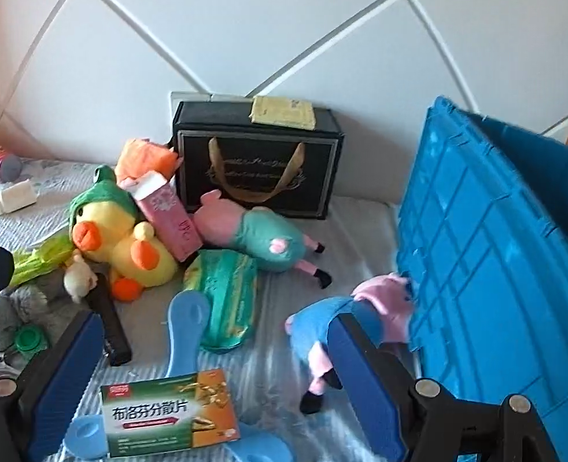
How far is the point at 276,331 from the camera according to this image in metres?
0.462

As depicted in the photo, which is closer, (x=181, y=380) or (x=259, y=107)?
(x=181, y=380)

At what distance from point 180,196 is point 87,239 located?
20.3 centimetres

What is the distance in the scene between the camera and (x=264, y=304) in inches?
19.34

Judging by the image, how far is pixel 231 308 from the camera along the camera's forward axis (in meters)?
0.433

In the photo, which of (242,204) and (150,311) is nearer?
(150,311)

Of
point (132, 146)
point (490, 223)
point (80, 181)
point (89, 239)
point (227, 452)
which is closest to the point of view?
point (490, 223)

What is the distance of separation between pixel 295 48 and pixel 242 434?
1.971 feet

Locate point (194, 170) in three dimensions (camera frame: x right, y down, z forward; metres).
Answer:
(-0.146, -0.100, 0.563)

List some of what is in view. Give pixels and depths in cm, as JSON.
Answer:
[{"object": "blue plastic crate", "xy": [502, 293], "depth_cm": 24.2}, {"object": "green-and-orange cardboard medicine box", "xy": [170, 412], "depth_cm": 32.5}]

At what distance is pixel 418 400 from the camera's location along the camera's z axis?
0.078 metres

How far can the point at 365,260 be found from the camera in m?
0.574

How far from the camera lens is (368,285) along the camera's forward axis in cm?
44.1

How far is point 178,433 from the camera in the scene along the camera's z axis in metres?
0.314

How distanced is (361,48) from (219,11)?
26.0 cm

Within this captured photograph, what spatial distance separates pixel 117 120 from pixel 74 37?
0.677 feet

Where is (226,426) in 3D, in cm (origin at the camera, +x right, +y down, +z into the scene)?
(-5.2, 20.7, 33.0)

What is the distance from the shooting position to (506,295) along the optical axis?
236 mm
